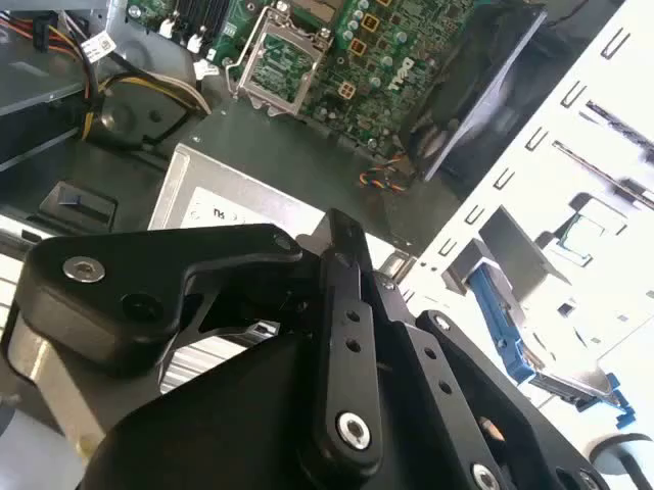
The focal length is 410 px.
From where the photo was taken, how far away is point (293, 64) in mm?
313

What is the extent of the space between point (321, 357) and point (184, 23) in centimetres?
29.7

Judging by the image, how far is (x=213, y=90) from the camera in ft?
1.092

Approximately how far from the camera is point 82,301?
0.065 metres

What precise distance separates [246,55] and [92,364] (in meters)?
0.285

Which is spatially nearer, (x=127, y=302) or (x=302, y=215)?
(x=127, y=302)

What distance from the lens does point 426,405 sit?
7.5cm

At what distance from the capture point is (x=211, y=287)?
0.093 metres

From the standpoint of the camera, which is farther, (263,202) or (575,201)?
(575,201)

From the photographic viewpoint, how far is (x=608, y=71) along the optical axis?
0.167m

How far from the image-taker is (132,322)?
0.218ft

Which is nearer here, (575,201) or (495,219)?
(495,219)

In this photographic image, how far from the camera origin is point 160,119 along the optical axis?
346 mm

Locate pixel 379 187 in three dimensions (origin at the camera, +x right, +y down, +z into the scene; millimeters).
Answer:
(39, -41, 294)

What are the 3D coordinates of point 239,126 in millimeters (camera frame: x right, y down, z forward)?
(-56, -76, 260)

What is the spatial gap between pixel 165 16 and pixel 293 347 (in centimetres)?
30.6

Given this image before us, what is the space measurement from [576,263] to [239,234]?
40.8 cm

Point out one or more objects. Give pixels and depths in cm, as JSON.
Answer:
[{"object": "motherboard", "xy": [337, 61], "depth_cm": 31.2}, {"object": "power supply", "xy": [205, 204], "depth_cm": 21.9}]
